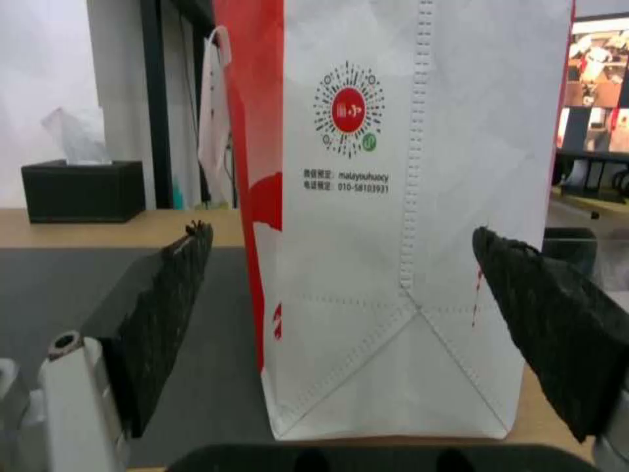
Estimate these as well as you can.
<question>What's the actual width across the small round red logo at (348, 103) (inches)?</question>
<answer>0.9 inches</answer>
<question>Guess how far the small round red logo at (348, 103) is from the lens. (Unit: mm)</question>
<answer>218 millimetres</answer>
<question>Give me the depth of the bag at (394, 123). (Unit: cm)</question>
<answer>21.7 centimetres</answer>
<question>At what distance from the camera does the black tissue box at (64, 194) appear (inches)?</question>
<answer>27.9 inches</answer>
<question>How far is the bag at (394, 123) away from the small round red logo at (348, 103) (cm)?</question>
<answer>3.3 centimetres</answer>
